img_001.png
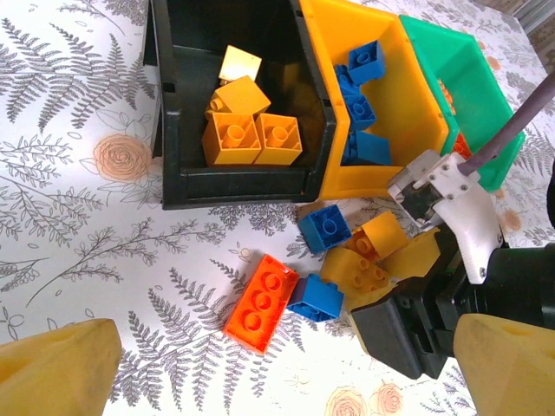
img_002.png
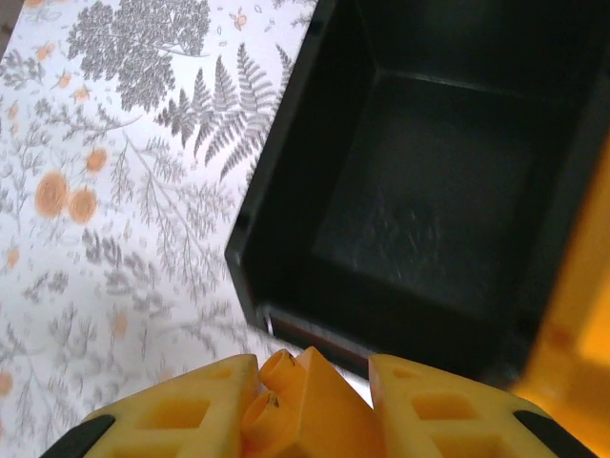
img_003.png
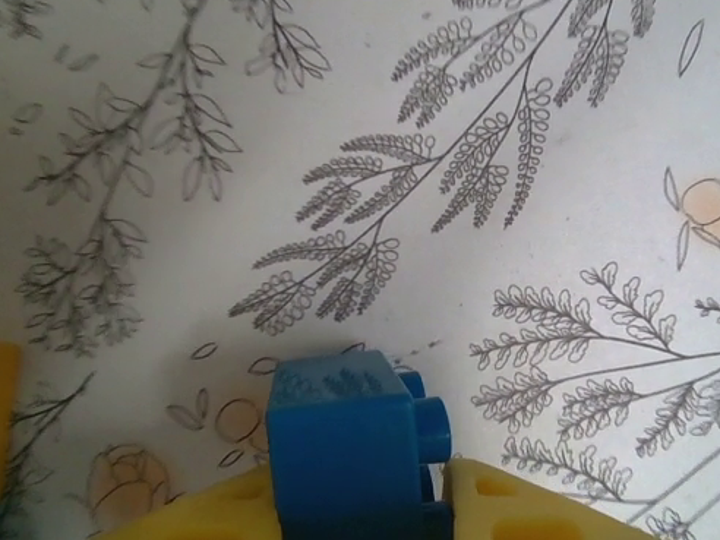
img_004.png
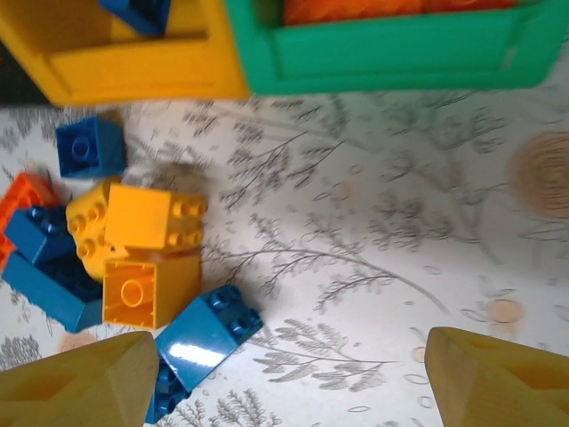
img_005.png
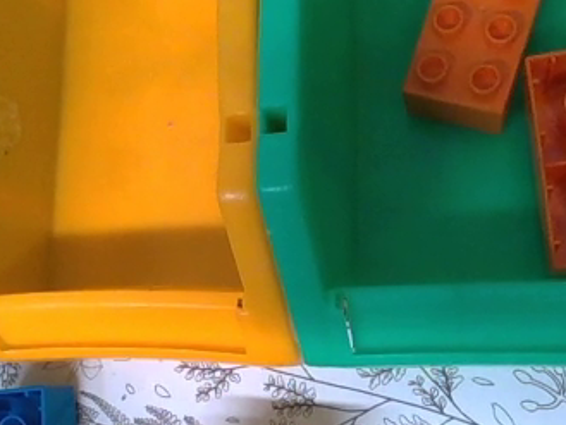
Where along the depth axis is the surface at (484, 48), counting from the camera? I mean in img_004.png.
around 0.127 m
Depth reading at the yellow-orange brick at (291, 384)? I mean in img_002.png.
around 0.078 m
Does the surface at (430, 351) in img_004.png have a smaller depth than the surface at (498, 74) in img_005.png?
yes
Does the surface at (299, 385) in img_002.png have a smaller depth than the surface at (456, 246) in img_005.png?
yes
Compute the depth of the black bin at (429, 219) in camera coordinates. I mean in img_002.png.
around 0.206 m
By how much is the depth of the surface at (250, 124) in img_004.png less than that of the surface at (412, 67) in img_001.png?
0.124 m
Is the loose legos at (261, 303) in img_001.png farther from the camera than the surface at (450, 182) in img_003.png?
yes
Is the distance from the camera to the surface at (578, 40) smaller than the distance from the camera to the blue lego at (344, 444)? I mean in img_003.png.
no
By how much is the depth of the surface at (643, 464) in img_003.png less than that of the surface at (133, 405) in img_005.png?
0.130 m
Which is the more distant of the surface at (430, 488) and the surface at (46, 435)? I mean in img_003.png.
the surface at (46, 435)
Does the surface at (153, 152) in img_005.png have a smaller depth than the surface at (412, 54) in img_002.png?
no
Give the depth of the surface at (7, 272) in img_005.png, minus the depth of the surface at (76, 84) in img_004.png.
0.053 m
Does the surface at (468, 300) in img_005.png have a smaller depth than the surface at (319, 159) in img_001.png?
yes
